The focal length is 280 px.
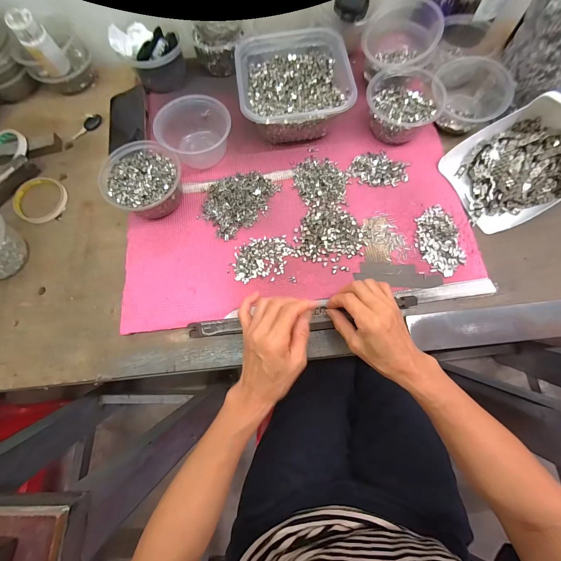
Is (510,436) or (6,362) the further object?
(6,362)

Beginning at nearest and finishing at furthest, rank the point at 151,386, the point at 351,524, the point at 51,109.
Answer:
the point at 351,524, the point at 51,109, the point at 151,386

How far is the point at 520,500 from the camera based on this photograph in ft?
0.909

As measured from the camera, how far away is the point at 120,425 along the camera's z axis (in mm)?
1003

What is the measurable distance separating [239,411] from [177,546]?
0.130 meters

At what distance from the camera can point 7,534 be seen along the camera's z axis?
0.357 metres

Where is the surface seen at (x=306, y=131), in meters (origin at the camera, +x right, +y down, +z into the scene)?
(0.042, -0.239, 0.441)

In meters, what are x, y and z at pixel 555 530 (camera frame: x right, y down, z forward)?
(0.262, 0.238, 0.262)

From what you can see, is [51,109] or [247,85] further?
[51,109]

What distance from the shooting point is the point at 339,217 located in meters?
0.417

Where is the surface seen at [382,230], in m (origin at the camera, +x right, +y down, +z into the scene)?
(0.155, -0.076, 0.419)

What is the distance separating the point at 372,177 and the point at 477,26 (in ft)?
1.152

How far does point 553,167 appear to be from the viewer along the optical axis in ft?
1.347

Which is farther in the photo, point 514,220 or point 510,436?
point 514,220

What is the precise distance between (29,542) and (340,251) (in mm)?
568

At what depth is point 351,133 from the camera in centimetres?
47.7

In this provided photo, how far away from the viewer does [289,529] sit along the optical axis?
1.258 feet

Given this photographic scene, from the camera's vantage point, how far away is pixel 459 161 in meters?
0.444

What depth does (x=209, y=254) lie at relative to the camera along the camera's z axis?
1.374ft

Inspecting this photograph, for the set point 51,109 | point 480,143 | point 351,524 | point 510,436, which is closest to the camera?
point 510,436

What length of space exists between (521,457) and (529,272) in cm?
25.4

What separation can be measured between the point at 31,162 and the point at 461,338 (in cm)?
74.1

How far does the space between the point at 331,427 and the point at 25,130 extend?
76.7cm
